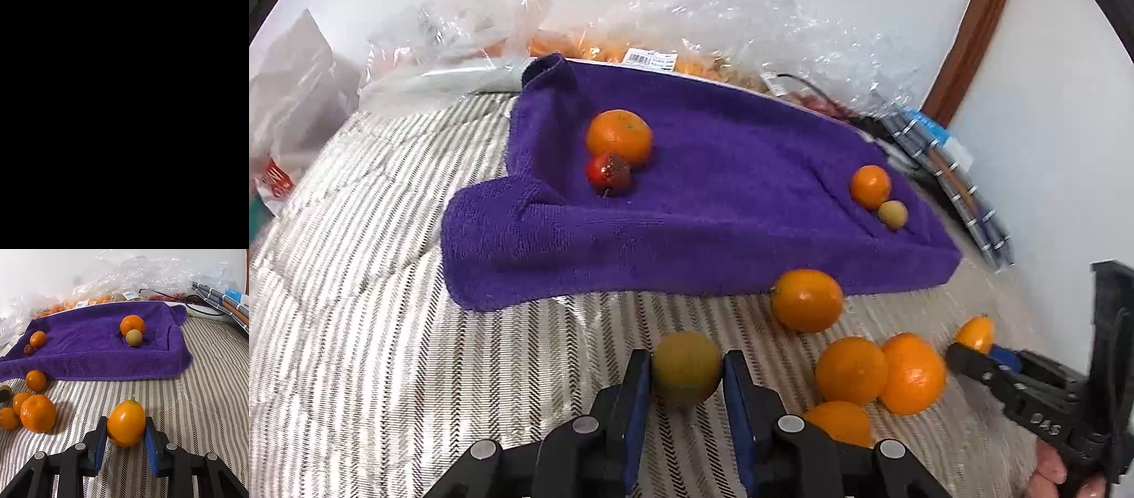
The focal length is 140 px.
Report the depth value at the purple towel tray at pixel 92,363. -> 15.7 cm
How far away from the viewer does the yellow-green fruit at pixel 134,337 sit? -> 18.4 cm
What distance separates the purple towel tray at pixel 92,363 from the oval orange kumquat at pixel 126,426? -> 8.9 cm
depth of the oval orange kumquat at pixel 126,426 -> 9.4 cm
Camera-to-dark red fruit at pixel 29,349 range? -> 23.9 cm
